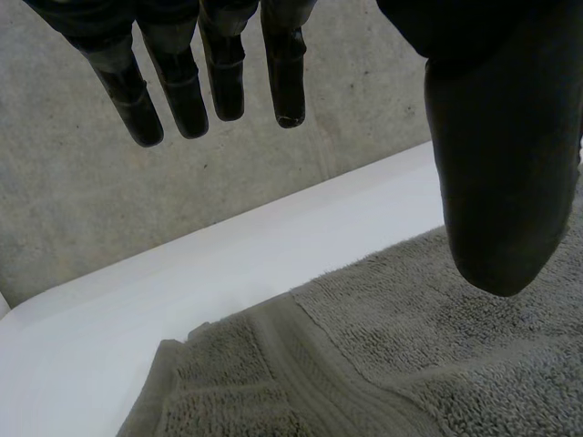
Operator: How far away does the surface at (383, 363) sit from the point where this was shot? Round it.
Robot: The camera is 20 cm from the surface at (383, 363).
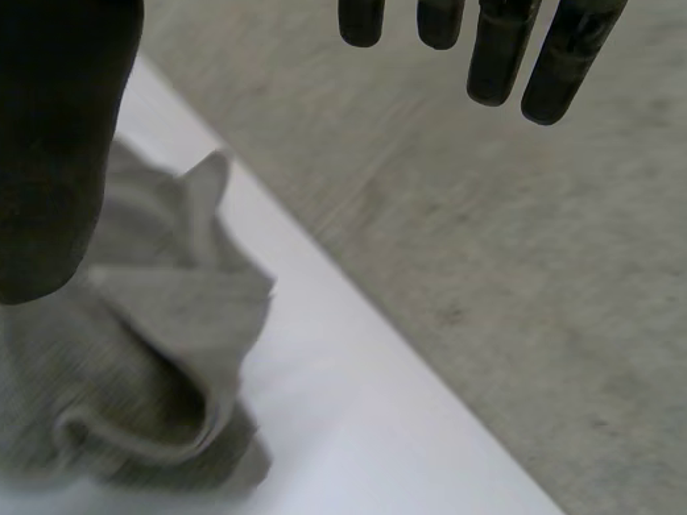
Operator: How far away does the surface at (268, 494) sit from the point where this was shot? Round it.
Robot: The camera is 37 cm from the surface at (268, 494).
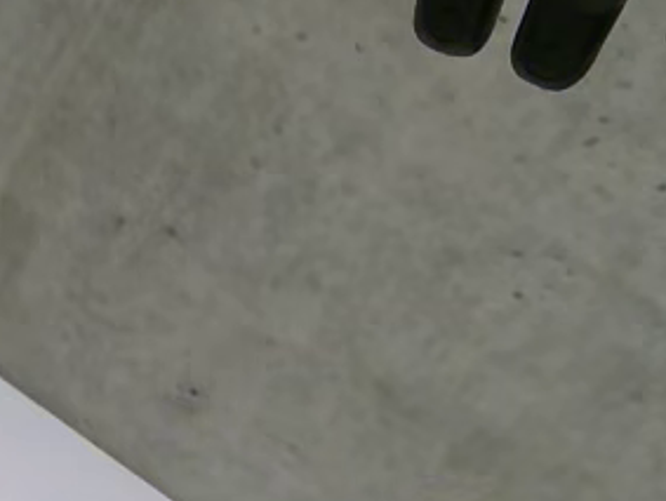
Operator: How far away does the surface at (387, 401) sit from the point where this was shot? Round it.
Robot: The camera is 65 cm from the surface at (387, 401).
